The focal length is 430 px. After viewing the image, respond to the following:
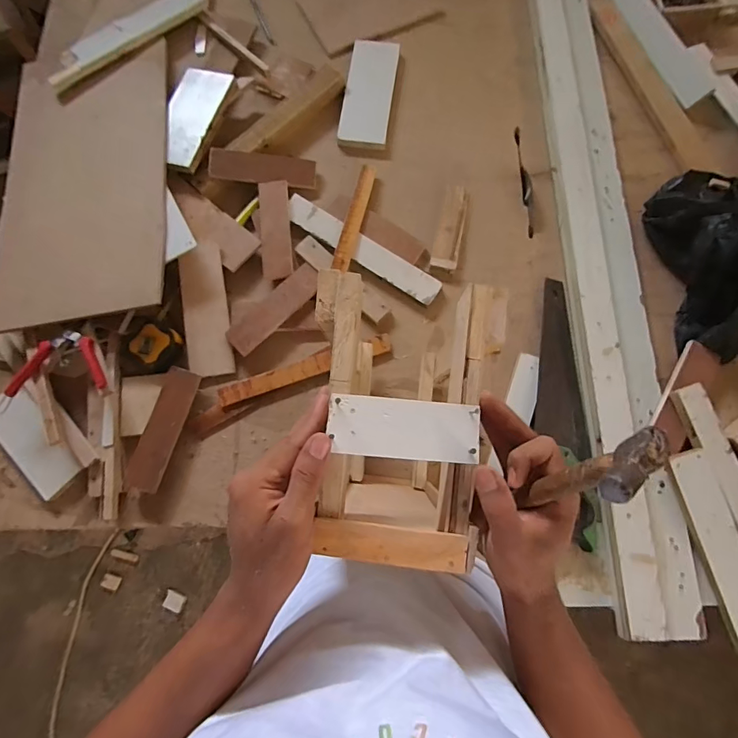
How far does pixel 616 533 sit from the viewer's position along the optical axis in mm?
633

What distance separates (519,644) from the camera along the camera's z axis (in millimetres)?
347

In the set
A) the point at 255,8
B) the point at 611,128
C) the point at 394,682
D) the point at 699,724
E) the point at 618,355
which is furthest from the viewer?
the point at 699,724

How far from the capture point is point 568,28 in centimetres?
90.0

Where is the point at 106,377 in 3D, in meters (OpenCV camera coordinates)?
(-0.425, 0.014, 0.692)

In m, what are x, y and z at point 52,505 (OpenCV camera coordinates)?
(-0.507, 0.218, 0.682)

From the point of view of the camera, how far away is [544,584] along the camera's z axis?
0.328 m

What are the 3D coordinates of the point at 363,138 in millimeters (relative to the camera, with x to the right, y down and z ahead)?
(-11, -452, 834)

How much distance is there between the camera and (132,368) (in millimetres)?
736

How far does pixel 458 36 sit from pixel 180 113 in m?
0.610

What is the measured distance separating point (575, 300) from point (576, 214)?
0.546 ft

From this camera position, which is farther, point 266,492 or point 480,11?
point 480,11

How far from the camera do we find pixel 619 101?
2.795 ft

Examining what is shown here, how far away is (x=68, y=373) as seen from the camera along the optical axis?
2.388 feet

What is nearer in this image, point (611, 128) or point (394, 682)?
point (394, 682)

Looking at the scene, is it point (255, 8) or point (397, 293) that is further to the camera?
point (255, 8)

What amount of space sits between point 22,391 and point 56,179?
37.2cm

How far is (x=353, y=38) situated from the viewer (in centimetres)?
92.0

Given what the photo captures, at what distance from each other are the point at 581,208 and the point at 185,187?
28.41 inches

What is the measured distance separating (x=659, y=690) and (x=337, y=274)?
154.9 cm

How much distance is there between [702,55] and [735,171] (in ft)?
0.869

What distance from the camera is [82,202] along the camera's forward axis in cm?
73.3

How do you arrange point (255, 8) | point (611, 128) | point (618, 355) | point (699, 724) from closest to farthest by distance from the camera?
point (618, 355)
point (611, 128)
point (255, 8)
point (699, 724)
